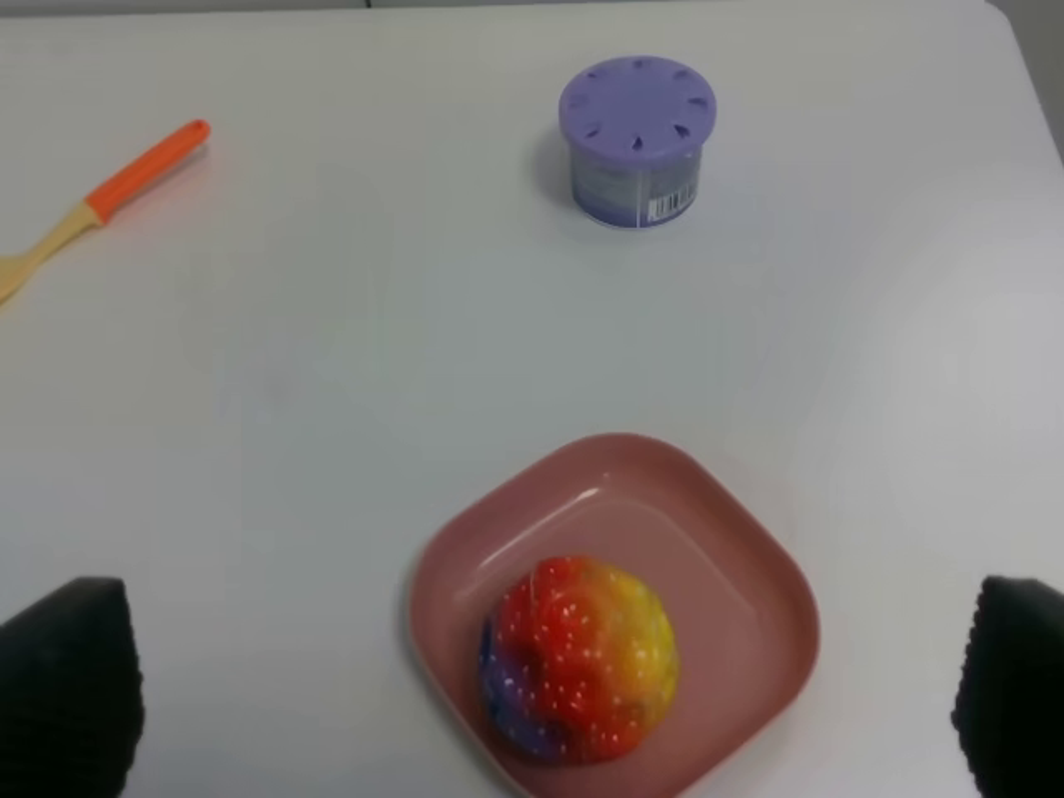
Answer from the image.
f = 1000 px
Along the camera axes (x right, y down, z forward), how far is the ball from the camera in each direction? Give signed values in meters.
(0.016, 0.082, 0.317)

